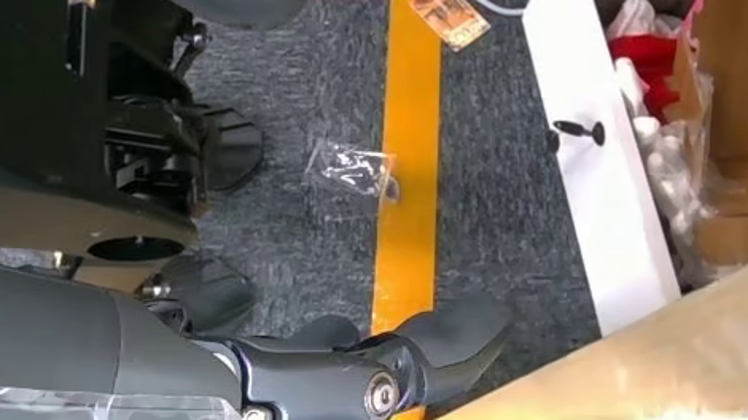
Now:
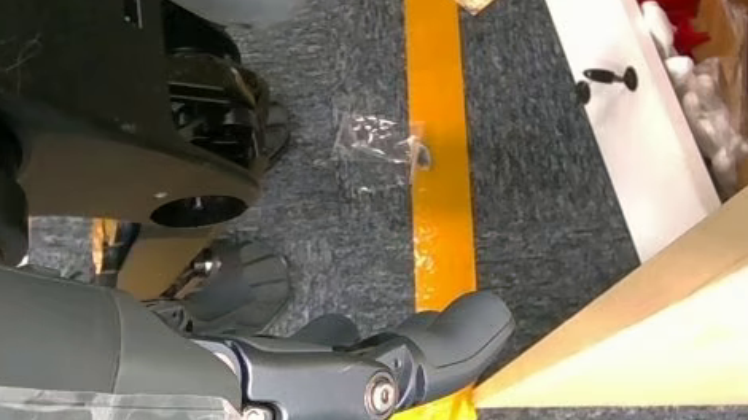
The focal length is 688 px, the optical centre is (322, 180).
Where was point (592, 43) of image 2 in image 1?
[566, 95]
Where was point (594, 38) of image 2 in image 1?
[568, 91]
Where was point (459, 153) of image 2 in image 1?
[428, 189]
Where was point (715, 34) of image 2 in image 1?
[684, 97]
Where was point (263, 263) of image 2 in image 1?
[224, 283]
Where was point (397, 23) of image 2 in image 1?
[379, 53]
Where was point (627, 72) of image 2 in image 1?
[596, 127]
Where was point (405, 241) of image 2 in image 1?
[366, 272]
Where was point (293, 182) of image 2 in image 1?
[262, 203]
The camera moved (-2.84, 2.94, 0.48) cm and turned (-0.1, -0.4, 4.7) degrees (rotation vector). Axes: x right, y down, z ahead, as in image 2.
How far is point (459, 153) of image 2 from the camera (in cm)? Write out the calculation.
In image 1: (428, 189)
Lens distortion: small
With the camera's turn undone = (428, 189) rotated by (0.1, 0.4, -4.7) degrees = (433, 179)
Parallax in x = 433 − 459 = -26 px
Pixels from centre = 433 − 322 = 111 px
Depth = (focal length × move right − pixels from centre × move ahead) / parallax = (688 × (-2.84) − 111 × 0.48) / (-26) = (-1953.92 − 53.28) / (-26) = -2007.2 / (-26) = 77.2 cm
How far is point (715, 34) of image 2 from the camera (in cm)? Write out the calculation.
In image 1: (684, 97)
Lens distortion: small
With the camera's turn undone = (684, 97) rotated by (0.1, 0.4, -4.7) degrees = (682, 66)
Parallax in x = 682 − 715 = -33 px
Pixels from centre = 682 − 322 = 360 px
Depth = (focal length × move right − pixels from centre × move ahead) / parallax = (688 × (-2.84) − 360 × 0.48) / (-33) = (-1953.92 − 172.8) / (-33) = -2126.72 / (-33) = 64.4 cm
